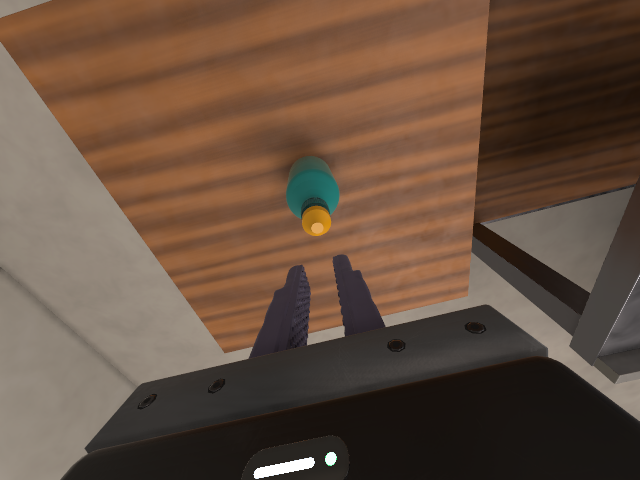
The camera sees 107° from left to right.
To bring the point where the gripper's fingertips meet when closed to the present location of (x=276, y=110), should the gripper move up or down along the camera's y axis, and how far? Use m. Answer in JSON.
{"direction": "up", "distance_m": 0.220}

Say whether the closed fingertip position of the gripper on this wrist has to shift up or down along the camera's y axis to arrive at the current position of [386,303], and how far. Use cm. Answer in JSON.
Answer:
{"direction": "down", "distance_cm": 12.4}

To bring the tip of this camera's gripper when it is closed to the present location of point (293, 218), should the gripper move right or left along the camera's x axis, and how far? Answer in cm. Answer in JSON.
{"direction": "left", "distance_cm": 5.0}

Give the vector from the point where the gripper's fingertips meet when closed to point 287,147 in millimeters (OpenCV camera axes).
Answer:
(-53, -175, 198)

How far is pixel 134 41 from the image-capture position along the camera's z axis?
0.307 meters

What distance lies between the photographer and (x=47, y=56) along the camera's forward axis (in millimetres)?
308

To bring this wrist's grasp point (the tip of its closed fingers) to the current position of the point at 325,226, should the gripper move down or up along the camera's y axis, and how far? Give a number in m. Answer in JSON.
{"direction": "up", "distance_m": 0.040}

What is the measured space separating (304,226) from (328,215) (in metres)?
0.027

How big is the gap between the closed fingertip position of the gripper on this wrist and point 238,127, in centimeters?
29.5

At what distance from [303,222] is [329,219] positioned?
0.026 meters

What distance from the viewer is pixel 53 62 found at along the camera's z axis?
31.1cm

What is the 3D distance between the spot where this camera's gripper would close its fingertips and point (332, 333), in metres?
1.633

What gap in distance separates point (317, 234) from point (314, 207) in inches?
1.09

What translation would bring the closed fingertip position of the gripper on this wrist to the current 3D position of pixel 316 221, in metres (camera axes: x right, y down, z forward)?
(-0.004, -0.045, 0.047)

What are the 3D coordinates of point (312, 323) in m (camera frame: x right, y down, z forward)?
(-0.018, 0.203, 0.577)

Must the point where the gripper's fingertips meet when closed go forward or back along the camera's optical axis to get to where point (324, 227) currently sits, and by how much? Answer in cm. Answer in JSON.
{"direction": "forward", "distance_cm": 5.2}

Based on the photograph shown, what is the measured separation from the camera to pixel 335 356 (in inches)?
2.55

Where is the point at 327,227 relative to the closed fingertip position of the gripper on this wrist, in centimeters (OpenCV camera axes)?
(0.7, -3.9, 5.9)

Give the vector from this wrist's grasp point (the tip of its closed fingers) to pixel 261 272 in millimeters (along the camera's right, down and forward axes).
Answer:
(-123, 41, 311)

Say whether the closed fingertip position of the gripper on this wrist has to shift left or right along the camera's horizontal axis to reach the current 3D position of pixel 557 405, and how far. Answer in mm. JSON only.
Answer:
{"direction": "right", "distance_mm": 39}
